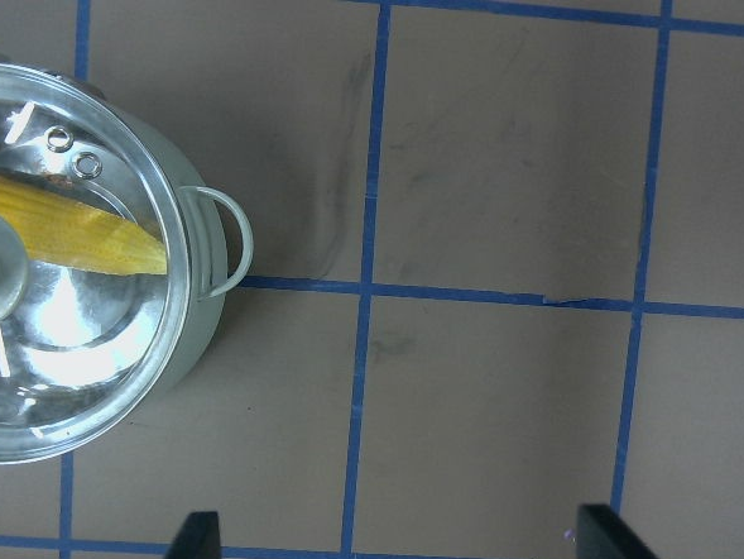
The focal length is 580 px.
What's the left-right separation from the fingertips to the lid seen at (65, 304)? 9 inches left
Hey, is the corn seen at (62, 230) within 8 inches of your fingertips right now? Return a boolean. False
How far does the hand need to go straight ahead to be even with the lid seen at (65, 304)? 11 inches
